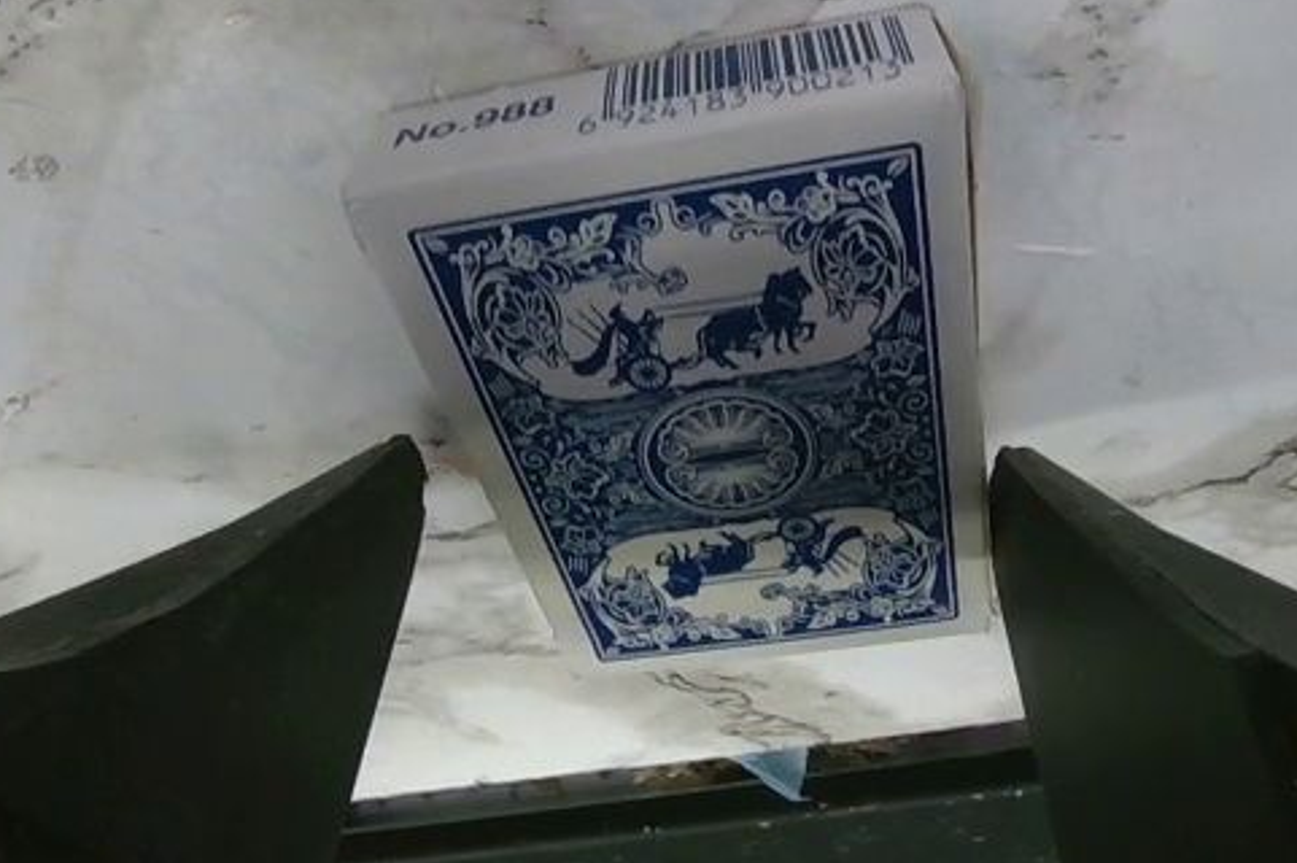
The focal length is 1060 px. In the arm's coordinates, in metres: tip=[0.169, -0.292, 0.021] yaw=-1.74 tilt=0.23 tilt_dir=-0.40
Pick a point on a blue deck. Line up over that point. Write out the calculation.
Blue deck: pixel (718, 381)
Where the gripper would land: (703, 472)
Error right in the image: about 0.002 m
Error up in the image: about 0.025 m
Image right, in the arm's axes = (cos(yaw), sin(yaw)) = (cos(-1.74), sin(-1.74)) = (-0.168, -0.986)
Image up, in the arm's axes = (-sin(yaw), cos(yaw)) = (0.986, -0.168)
Move = error right * image right + error up * image up = 0.002 * (-0.168, -0.986) + 0.025 * (0.986, -0.168) = (0.024, -0.006) m
Goal = tip + move = (0.169, -0.292) + (0.024, -0.006) = (0.193, -0.298) m
Distance to move = sqrt(0.024^2 + (-0.006)^2) = 0.025 m
Lined up before moving (within 0.02 m)? 0.025 >= 0.02, so no
